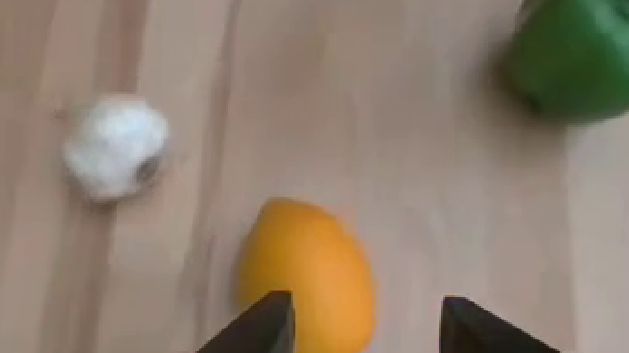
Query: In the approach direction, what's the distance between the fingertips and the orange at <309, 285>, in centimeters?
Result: 11
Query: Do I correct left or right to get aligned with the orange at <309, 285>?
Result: left
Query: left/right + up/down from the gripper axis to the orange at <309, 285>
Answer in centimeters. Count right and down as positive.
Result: [-1, 5]
